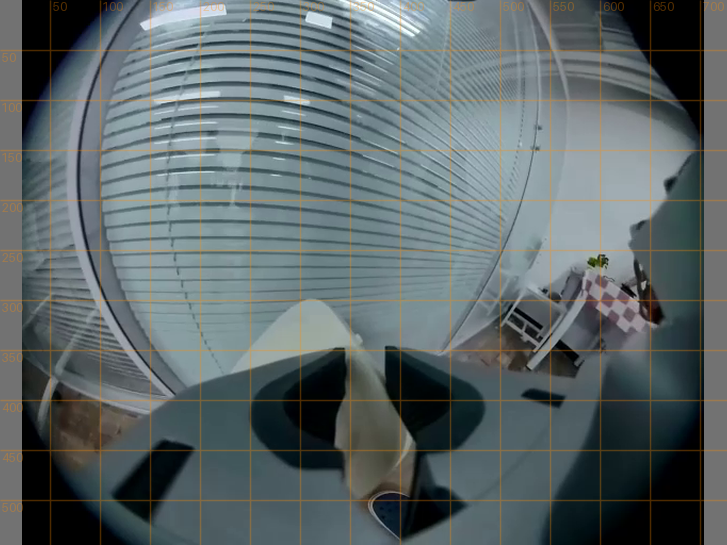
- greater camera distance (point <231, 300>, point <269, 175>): point <231, 300>
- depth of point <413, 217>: 11.7 in
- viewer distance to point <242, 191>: 6.3 in
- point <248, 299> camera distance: 9.1 in
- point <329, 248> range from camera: 10.0 in
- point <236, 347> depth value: 10.2 in
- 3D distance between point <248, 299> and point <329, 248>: 6.3 in
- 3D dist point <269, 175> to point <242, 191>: 1.6 in
